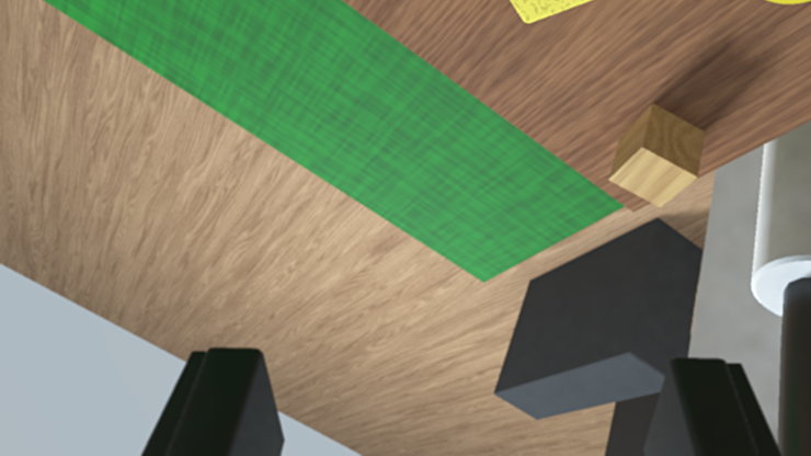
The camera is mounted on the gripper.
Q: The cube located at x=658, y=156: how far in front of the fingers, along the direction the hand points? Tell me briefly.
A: The cube located at x=658, y=156: 11.4 in.
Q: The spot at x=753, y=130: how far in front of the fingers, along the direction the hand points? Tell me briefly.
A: The spot at x=753, y=130: 12.2 in.
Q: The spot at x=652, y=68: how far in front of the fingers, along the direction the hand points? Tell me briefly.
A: The spot at x=652, y=68: 12.7 in.
